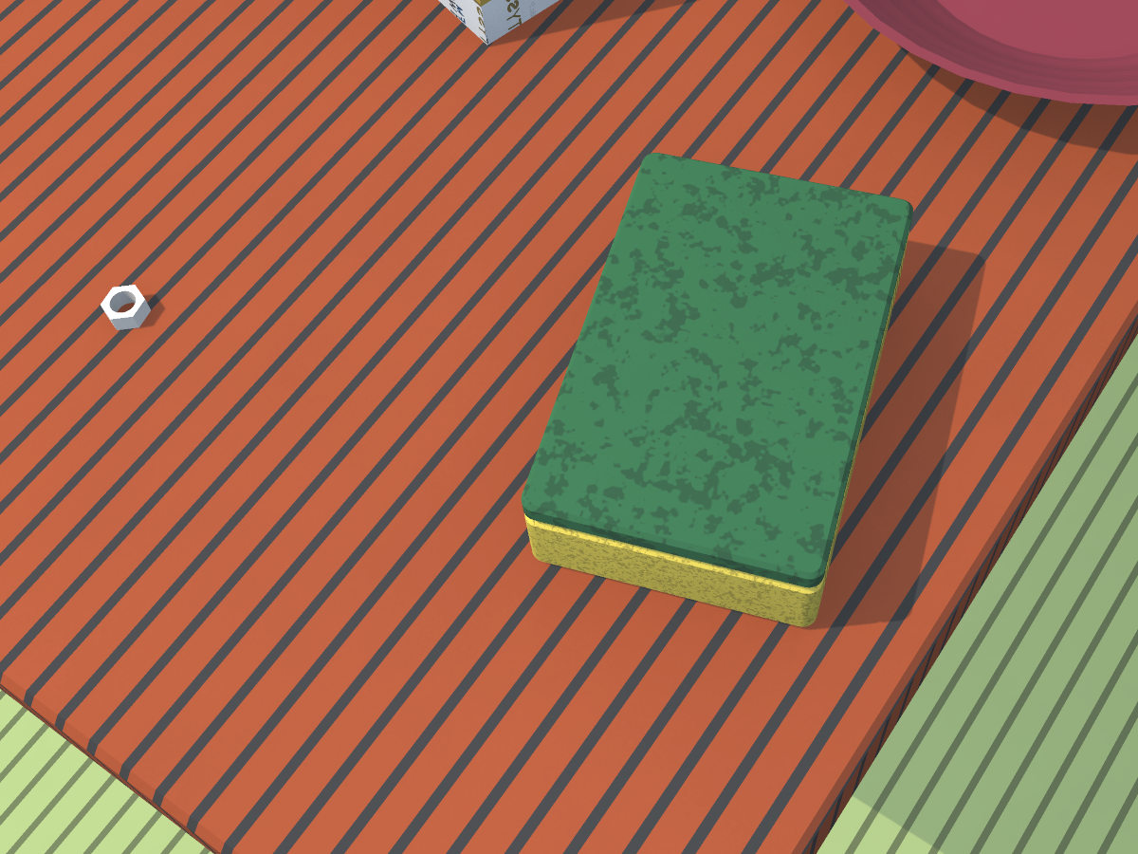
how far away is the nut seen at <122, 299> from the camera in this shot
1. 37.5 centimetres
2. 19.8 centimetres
1
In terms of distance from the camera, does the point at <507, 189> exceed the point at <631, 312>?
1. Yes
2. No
1
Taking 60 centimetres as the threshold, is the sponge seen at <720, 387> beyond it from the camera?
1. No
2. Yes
1
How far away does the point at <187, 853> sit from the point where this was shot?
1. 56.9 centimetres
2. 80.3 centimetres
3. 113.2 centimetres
3
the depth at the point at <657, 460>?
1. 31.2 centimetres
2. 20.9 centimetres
1
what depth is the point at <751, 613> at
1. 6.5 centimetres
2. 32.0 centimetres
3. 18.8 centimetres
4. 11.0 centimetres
2
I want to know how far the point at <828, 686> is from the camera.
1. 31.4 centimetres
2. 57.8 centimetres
1
